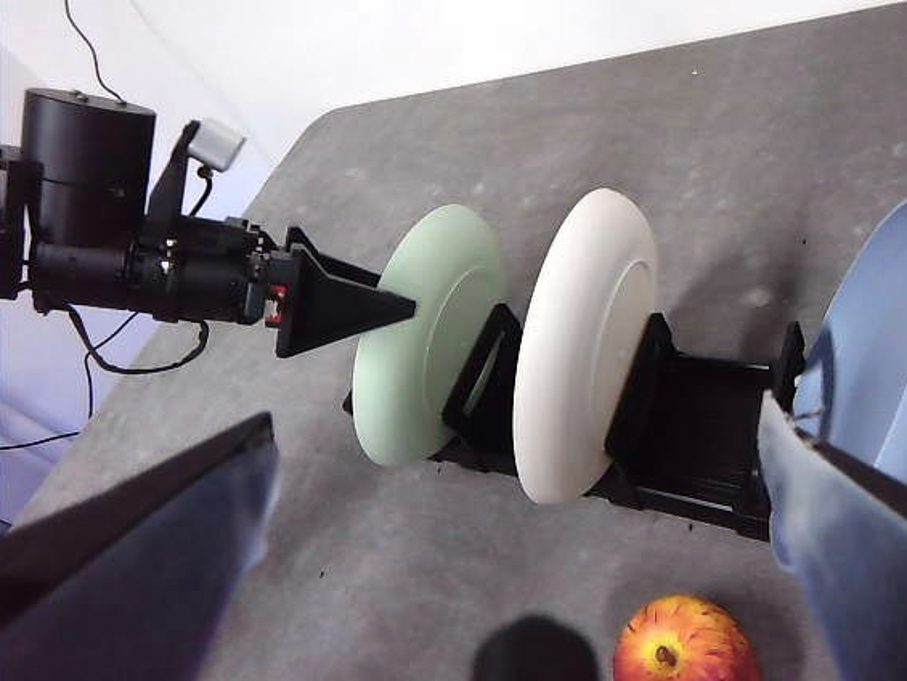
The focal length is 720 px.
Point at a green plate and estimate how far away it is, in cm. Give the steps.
Location: (424, 338)
Opposite edges: (375, 463), (470, 209)
Size in the image = sqrt((470 - 375)^2 + (463 - 209)^2) = 271 px
Real size: about 18.6 cm
Depth = focal length * real size / size in the image = 720 * 18.6 / 271 = 49.4 cm
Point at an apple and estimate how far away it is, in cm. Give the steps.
Location: (686, 641)
Opposite edges: (618, 637), (747, 637)
Size in the image = 747 - 618 = 129 px
Real size: about 6.6 cm
Depth = focal length * real size / size in the image = 720 * 6.6 / 129 = 36.8 cm
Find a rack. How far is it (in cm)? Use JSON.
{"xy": [689, 424], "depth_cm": 50.8}
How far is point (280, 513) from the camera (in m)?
0.647
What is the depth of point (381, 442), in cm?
46.9
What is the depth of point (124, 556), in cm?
8.6
